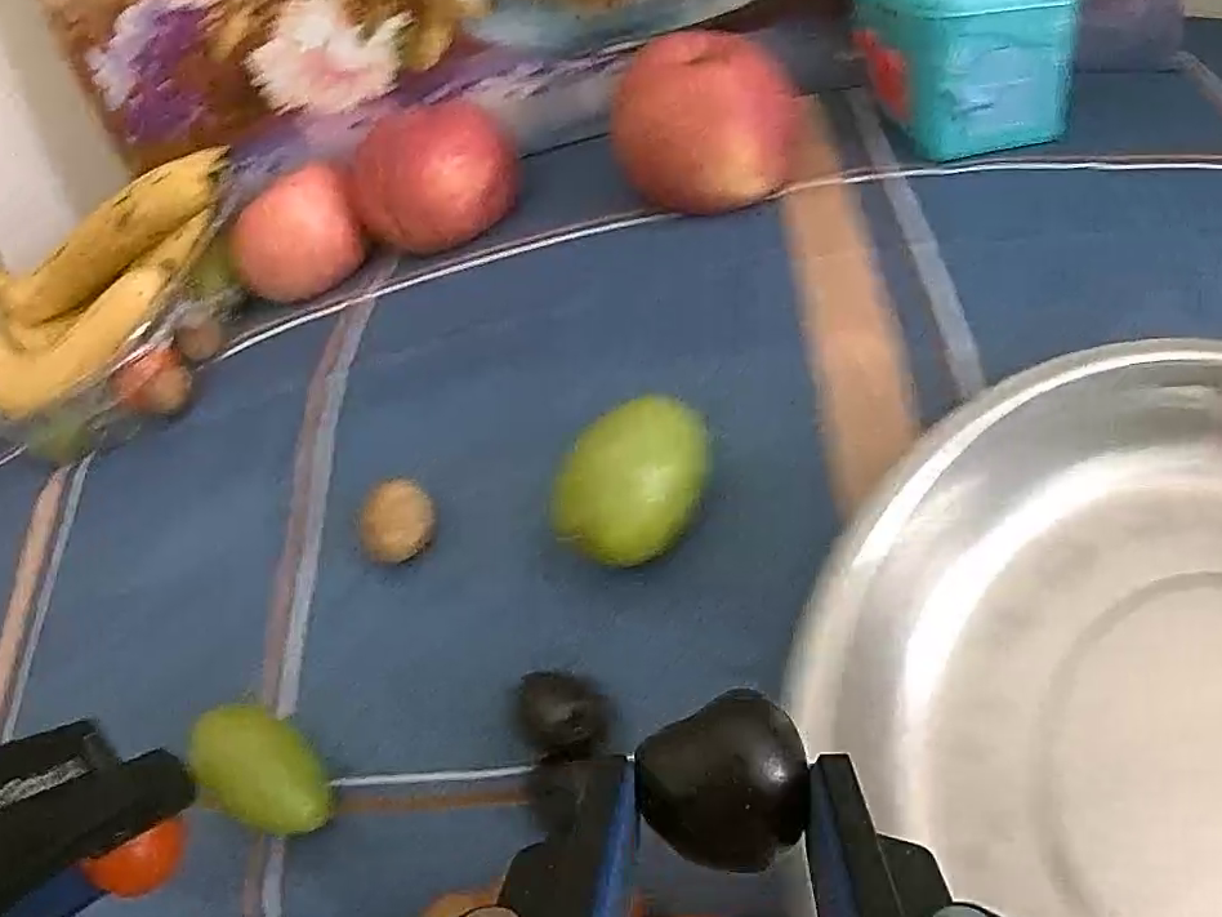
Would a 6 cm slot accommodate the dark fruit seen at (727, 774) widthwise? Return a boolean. True
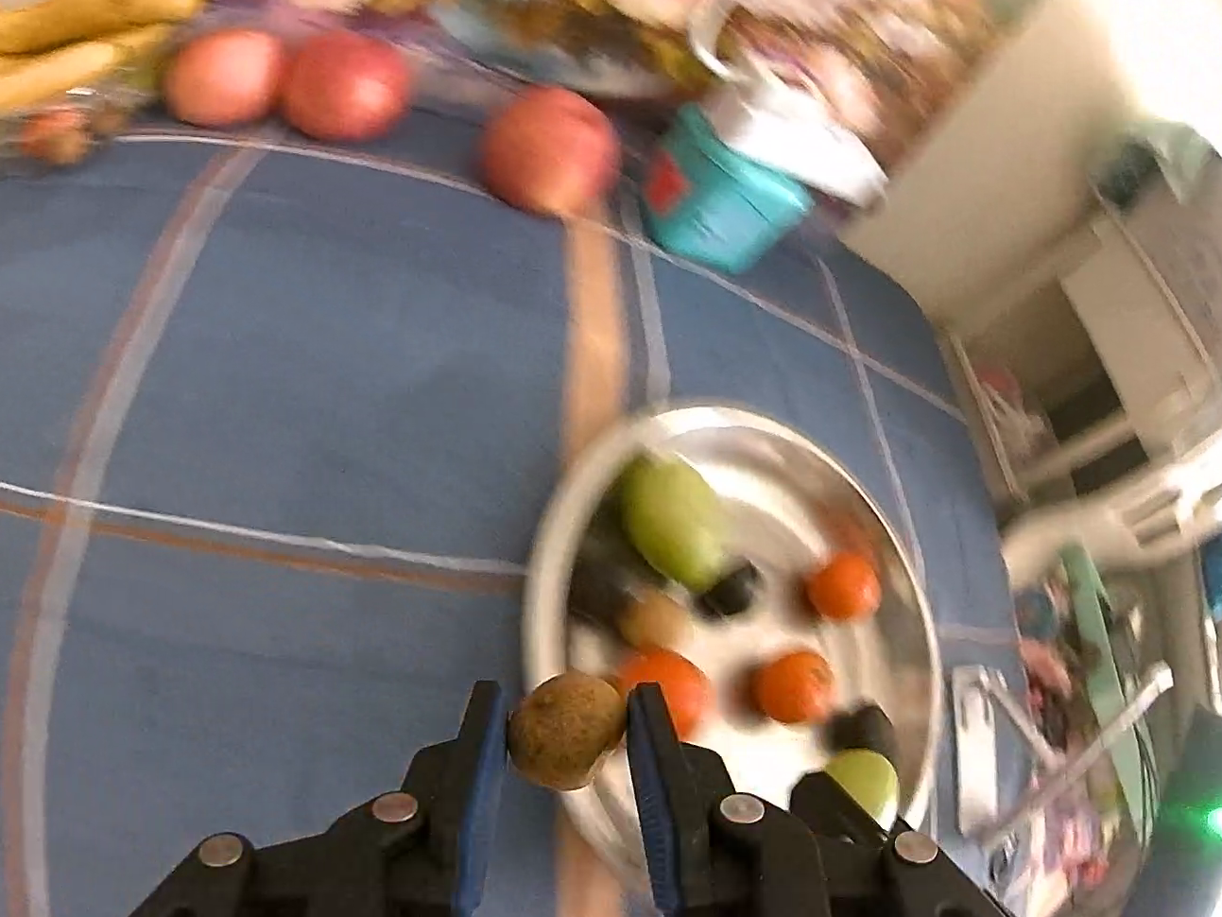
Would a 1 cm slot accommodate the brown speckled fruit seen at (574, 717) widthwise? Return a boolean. False
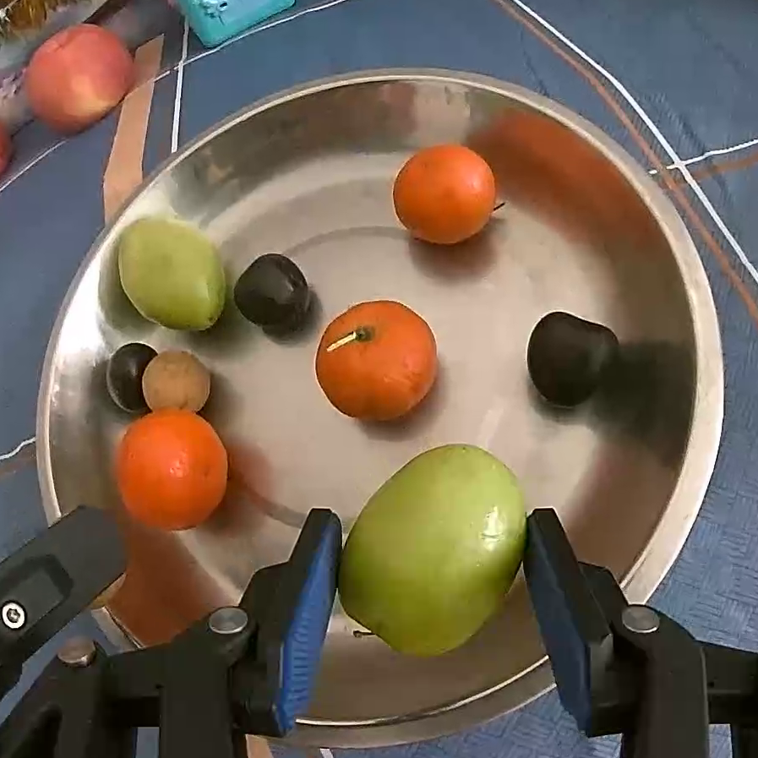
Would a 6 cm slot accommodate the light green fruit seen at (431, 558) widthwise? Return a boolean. True
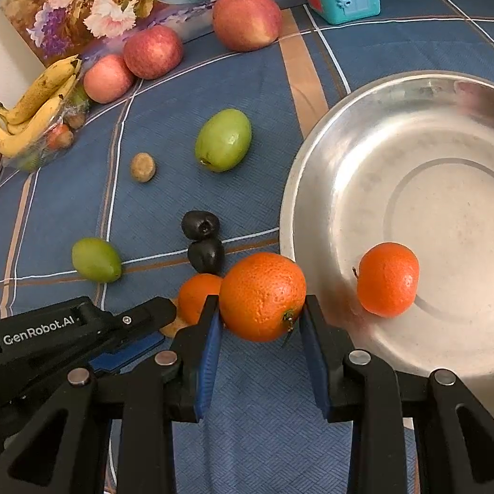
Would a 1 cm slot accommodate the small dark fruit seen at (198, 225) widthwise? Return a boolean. False
